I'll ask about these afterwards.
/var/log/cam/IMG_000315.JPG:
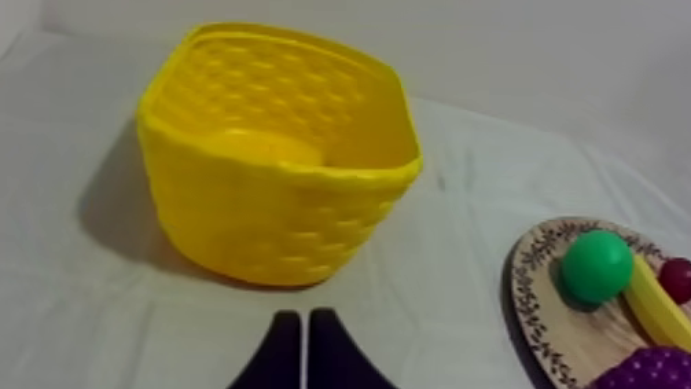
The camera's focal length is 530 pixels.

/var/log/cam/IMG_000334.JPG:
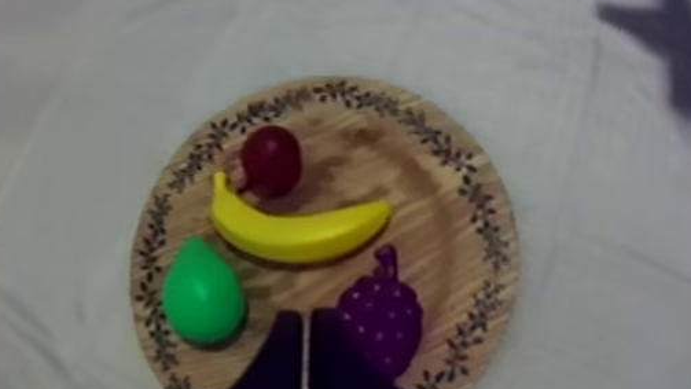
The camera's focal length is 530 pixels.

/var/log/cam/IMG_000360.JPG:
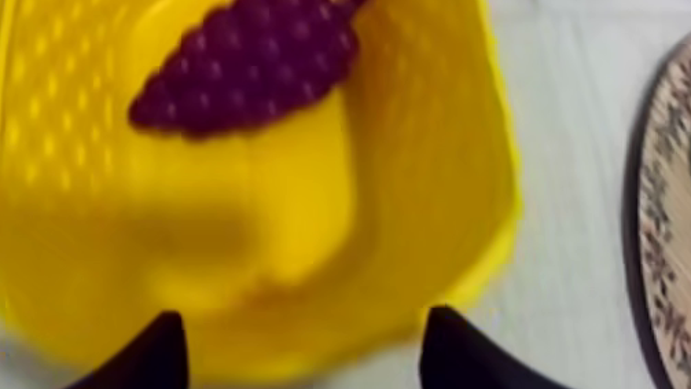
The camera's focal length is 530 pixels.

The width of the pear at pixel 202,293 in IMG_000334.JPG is 7.2cm.
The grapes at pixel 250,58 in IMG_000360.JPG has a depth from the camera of 22.9cm.
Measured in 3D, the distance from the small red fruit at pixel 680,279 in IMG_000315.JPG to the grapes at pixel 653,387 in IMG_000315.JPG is 19.1cm.
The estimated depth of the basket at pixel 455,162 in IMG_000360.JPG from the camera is 19.3cm.
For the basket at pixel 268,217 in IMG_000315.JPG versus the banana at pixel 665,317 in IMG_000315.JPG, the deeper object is the banana.
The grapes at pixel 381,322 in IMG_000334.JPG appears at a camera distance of 34.8cm.
